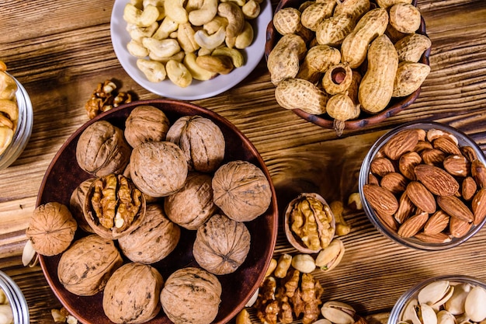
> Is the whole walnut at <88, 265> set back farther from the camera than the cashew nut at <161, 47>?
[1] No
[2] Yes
[1]
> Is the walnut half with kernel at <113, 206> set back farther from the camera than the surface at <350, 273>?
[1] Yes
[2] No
[2]
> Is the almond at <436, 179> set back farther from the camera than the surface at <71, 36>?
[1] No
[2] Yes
[1]
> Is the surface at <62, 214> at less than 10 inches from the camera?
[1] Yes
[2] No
[2]
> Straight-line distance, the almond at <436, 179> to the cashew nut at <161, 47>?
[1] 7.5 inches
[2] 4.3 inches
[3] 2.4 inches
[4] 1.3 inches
[1]
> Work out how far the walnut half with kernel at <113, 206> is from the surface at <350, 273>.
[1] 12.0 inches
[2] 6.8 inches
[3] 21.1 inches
[2]
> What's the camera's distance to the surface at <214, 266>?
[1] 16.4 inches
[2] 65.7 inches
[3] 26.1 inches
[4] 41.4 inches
[1]
